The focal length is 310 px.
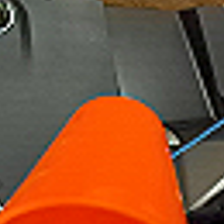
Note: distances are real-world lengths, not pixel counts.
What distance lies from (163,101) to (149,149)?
0.42m

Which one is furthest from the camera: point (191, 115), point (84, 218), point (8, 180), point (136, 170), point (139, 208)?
point (191, 115)

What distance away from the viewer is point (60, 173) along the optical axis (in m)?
0.11

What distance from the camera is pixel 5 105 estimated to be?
426mm

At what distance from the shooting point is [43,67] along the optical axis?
45.6 centimetres

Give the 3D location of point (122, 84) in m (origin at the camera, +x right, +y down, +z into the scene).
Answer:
(0.018, -0.047, 0.534)

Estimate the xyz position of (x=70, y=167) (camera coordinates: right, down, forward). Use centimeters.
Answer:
(-1.5, 2.0, 11.7)

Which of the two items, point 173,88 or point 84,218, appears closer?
point 84,218

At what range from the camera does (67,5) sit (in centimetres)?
49.7

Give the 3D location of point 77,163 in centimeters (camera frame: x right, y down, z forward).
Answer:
(-1.3, 1.9, 11.8)

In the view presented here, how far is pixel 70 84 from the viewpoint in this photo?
0.46 meters

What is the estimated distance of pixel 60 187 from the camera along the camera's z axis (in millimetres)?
103

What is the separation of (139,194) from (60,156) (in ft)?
0.14

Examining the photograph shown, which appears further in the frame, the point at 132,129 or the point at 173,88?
the point at 173,88

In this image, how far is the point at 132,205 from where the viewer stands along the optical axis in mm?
93

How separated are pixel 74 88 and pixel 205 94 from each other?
26.1 cm

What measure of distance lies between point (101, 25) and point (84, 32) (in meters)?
0.03

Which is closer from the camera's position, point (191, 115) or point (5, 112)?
point (5, 112)

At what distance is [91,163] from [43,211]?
0.04 metres

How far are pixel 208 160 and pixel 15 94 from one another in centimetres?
26.7

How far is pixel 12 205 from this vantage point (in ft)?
0.35

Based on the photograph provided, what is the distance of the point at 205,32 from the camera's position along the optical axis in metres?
0.59

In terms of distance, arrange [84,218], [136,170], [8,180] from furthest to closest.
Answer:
[8,180], [84,218], [136,170]
